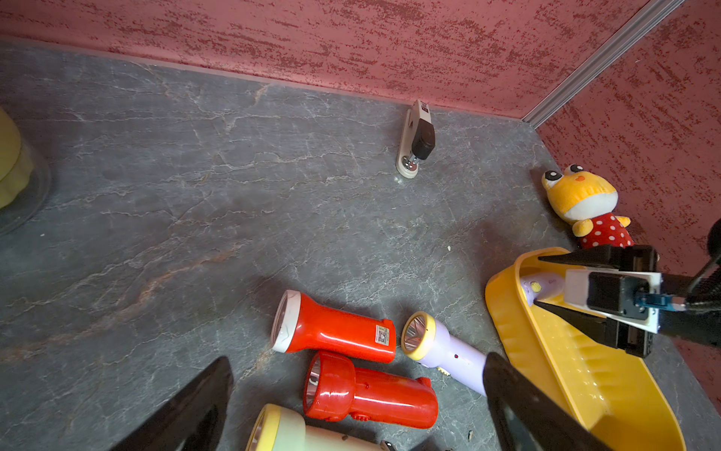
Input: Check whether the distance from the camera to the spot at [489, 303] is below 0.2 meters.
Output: No
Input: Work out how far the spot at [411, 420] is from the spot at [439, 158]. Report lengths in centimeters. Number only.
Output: 37.4
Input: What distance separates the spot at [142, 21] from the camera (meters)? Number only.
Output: 0.307
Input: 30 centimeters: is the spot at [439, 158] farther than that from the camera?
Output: Yes
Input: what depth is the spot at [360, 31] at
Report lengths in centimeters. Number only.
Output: 38.4
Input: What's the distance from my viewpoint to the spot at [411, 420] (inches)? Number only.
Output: 8.7
